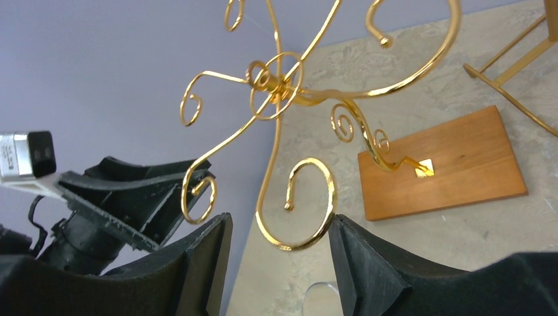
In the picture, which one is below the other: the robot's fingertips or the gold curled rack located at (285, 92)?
The robot's fingertips.
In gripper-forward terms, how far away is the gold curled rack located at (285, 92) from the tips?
11.8 cm.
